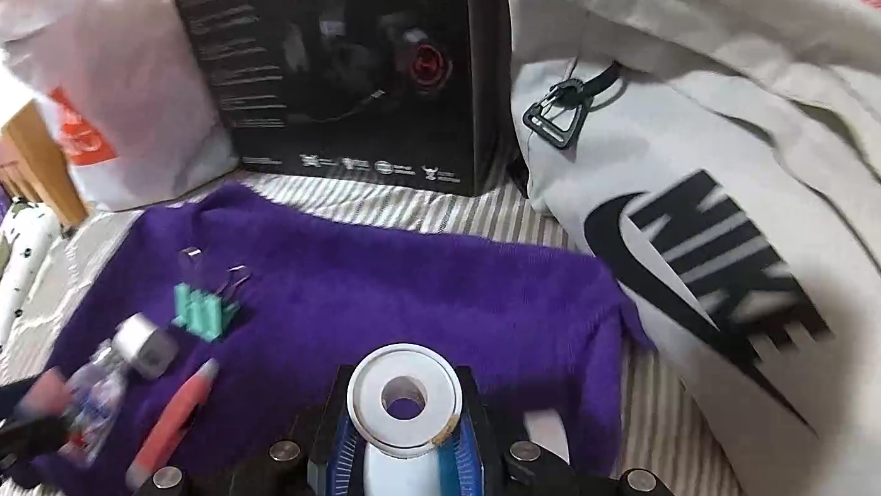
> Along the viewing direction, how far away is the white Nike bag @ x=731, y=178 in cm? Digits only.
10.3
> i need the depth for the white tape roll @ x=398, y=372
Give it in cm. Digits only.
10.1
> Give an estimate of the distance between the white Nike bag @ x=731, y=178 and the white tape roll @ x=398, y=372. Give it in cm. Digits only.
13.8
